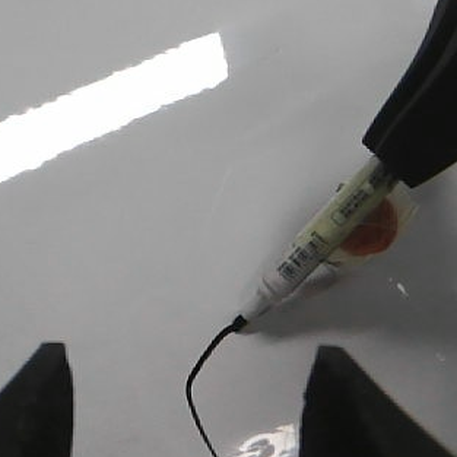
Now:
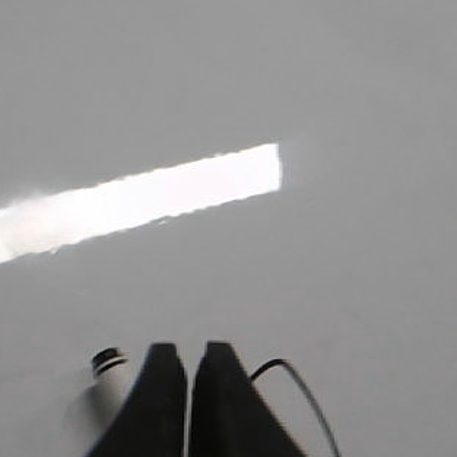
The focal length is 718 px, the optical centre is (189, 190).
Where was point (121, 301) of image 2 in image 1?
[24, 266]
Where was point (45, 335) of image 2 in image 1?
out of view
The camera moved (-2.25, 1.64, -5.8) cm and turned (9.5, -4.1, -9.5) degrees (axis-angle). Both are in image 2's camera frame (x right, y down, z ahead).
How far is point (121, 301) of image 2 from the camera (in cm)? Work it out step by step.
Match in image 1: (24, 266)
Lens distortion: small
Corrected for the turn = (24, 266) rotated by (-9.5, 4.1, 9.5) degrees = (53, 362)
Disparity in x = 53 - 121 = -68 px
Pixels from centre = 53 - 189 = -136 px
Depth = (focal length * move right - pixels from centre * move ahead) / disparity = (718 * (-2.25) - (-136) * (-5.8)) / (-68) = (-1615.5 - 788.8) / (-68) = -2404.3 / (-68) = 35.4 cm
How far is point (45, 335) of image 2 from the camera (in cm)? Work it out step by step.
Match in image 1: out of view, so can't triangulate
Depth by eye ≈ 33.5 cm
